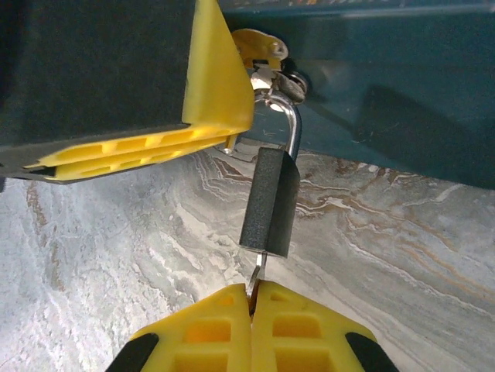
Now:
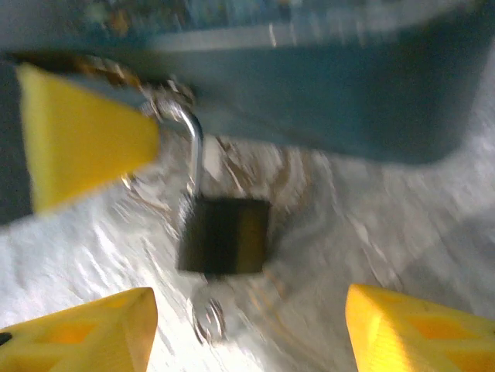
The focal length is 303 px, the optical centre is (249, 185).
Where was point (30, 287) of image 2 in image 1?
[73, 286]
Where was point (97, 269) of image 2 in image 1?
[183, 254]
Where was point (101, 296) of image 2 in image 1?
[190, 283]
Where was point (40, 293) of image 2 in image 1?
[88, 292]
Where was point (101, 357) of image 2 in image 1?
on the gripper
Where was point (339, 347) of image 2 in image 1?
out of view
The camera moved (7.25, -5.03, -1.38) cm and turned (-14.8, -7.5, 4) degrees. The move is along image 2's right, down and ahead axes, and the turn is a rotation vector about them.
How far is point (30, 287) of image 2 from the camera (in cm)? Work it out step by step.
Same point in image 1: (73, 286)
Lens distortion: small
Corrected for the turn = (73, 286) rotated by (14.8, 7.5, -4) degrees = (134, 210)
Shift in x = 134 - 30 = 104 px
Pixels from centre = 134 - 249 = -115 px
Depth = (focal length · move right - pixels from centre · move ahead) / shift = (303 · 7.25 - (-115) · (-1.38)) / 104 = (2196.75 - 158.7) / 104 = 2038.05 / 104 = 19.6 cm
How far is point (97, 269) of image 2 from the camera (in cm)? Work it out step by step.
Same point in image 1: (183, 254)
Lens distortion: small
Corrected for the turn = (183, 254) rotated by (14.8, 7.5, -4) degrees = (227, 177)
Shift in x = 227 - 97 = 130 px
Pixels from centre = 227 - 249 = -22 px
Depth = (focal length · move right - pixels from centre · move ahead) / shift = (303 · 7.25 - (-22) · (-1.38)) / 130 = (2196.75 - 30.36) / 130 = 2166.39 / 130 = 16.7 cm
